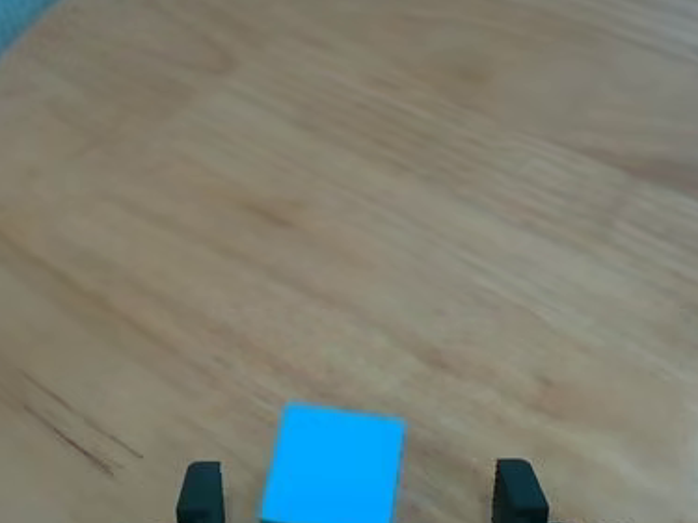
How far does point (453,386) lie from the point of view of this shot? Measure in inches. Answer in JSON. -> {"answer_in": 8.6}
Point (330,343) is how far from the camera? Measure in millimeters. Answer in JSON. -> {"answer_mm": 228}
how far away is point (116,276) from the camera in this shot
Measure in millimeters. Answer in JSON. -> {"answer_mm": 245}
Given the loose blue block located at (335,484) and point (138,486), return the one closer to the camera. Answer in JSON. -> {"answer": "loose blue block located at (335,484)"}
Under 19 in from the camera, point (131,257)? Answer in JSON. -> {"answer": true}
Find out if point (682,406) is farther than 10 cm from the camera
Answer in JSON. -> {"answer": true}
